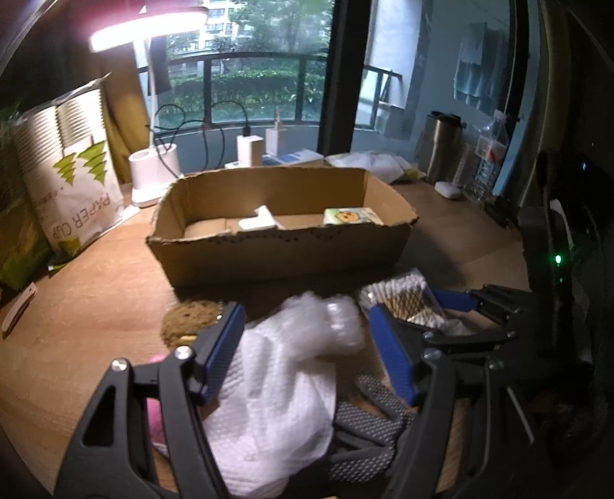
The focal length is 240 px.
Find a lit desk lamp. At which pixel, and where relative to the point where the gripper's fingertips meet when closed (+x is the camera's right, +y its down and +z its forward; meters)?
[153,180], offset (-0.259, -0.149, 0.200)

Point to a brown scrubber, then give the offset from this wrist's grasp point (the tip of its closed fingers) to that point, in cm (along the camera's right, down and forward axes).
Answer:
(188, 321), offset (-8.2, 1.7, 1.6)

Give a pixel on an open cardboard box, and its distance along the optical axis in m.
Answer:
(276, 249), 0.199 m

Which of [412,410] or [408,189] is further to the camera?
[408,189]

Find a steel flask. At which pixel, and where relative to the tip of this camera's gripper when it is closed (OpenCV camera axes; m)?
(441, 147), offset (0.299, -0.252, 0.288)

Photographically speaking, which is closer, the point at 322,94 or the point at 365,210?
the point at 365,210

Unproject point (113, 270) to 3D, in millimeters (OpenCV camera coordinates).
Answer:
(-229, 27, 212)

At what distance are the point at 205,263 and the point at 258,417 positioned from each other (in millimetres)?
132

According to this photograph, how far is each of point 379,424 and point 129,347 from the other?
8.34 inches

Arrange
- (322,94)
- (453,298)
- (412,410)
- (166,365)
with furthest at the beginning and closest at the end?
(322,94) → (453,298) → (412,410) → (166,365)

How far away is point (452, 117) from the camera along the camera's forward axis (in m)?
0.38

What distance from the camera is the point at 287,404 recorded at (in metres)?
0.13

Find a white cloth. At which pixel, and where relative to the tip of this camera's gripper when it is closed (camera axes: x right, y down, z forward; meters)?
(276,406), offset (-0.018, 0.069, -0.004)

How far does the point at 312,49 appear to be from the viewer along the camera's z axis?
1.380ft

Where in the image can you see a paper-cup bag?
[76,184]

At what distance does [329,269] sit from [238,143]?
263 millimetres

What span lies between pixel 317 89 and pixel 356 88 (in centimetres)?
9.8

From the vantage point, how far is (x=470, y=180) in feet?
1.41

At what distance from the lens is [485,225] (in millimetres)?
364

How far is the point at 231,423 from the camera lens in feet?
0.39

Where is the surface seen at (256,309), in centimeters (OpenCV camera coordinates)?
(-4.4, 5.6, 20.6)

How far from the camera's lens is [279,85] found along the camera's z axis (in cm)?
46.6

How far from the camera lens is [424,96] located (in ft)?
5.36
